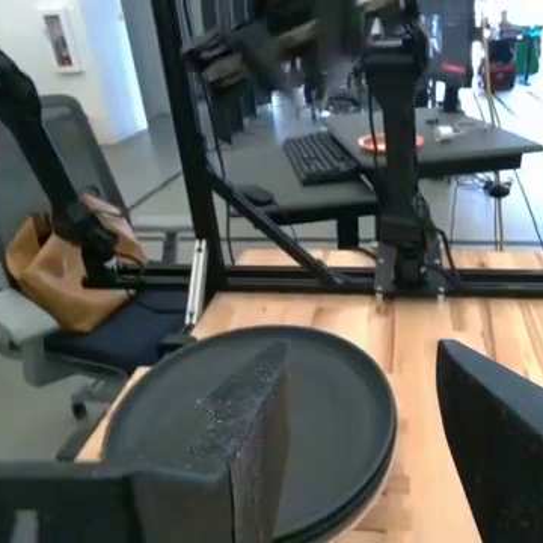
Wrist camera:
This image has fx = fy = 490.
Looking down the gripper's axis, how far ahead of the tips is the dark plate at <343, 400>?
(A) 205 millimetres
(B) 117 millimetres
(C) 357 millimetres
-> A
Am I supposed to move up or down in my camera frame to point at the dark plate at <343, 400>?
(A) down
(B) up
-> A
